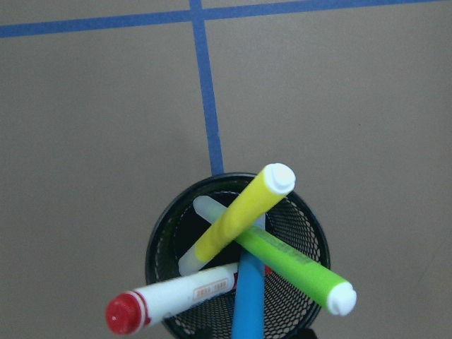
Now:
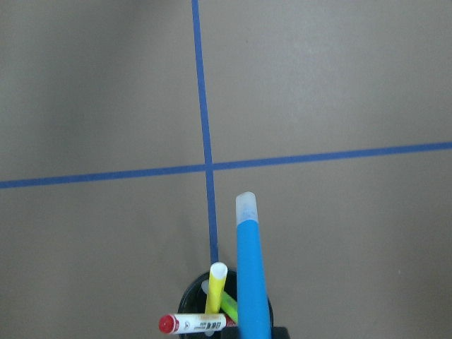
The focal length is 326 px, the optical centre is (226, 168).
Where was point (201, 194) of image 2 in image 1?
[188, 57]
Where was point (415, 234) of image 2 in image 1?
out of view
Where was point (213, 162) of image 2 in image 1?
[203, 8]
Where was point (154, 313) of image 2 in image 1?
[126, 244]
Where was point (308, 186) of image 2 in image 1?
[352, 41]
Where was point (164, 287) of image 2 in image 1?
[140, 204]
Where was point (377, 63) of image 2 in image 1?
out of view
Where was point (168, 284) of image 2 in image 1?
[145, 199]
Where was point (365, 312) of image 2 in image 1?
[439, 218]
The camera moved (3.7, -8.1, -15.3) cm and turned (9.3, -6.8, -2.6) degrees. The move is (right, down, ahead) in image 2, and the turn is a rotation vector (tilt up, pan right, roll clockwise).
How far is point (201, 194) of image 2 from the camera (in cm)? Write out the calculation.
In image 1: (188, 57)
Lens distortion: small
Without the rotation = (188, 57) rotated by (-9.3, 6.8, 2.6) degrees = (231, 113)
Shift in y = 113 - 194 = -81 px
Pixels from centre = 113 - 168 = -55 px
Depth = (focal length × move down - pixels from centre × move ahead) / shift = (326 × (-8.1) - (-55) × (-15.3)) / (-81) = (-2640.6 - 841.5) / (-81) = -3482.1 / (-81) = 43.0 cm
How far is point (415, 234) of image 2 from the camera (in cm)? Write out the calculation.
In image 1: out of view, so can't triangulate
Estimated depth ≈ 41.1 cm
